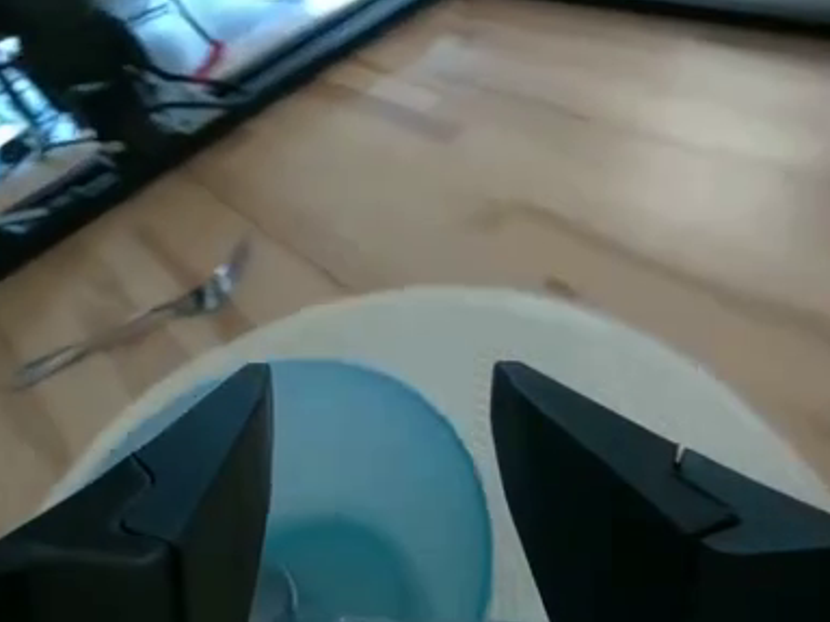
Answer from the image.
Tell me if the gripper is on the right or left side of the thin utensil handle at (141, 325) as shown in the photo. right
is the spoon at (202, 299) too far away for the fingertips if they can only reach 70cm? no
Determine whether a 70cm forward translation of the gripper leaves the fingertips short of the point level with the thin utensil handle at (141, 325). no
